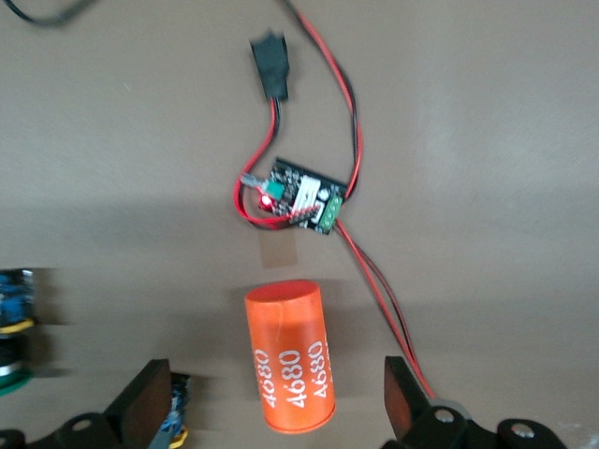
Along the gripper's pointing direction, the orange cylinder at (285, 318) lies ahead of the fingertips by 3.8 centimetres.
